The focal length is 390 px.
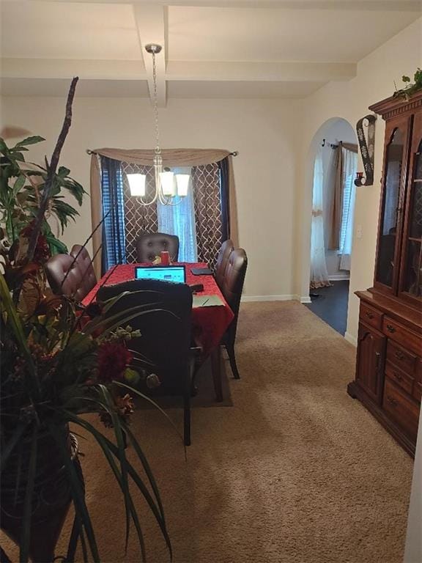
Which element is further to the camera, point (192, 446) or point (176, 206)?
point (176, 206)

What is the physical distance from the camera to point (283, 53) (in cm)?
353

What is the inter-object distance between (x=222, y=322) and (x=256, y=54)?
255cm

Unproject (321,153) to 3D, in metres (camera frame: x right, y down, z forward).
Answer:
(1.82, -2.11, 6.41)

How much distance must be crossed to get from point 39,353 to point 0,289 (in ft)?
0.63

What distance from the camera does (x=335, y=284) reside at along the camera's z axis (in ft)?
21.8

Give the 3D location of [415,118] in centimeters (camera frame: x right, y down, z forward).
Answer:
(121, -96, 230)

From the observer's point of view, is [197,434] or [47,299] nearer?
[47,299]

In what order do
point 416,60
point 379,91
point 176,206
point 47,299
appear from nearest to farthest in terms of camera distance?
point 47,299, point 416,60, point 379,91, point 176,206

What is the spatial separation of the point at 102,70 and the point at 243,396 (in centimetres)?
323

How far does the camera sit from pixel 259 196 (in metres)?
5.31

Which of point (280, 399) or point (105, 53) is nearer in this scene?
point (280, 399)

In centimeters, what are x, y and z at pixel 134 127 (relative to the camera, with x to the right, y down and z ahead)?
(-97, -195, 496)

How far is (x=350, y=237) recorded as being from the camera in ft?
22.3

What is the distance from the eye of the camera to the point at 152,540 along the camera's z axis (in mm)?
1658

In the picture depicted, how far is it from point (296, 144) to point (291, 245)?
4.47 ft

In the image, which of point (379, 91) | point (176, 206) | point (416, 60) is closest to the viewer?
point (416, 60)

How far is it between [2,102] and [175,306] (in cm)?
423

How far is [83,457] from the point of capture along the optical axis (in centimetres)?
219

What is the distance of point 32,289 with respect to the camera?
111 centimetres

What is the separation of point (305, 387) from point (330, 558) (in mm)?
1472

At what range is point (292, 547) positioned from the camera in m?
1.63

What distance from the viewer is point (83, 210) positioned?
5.10 metres
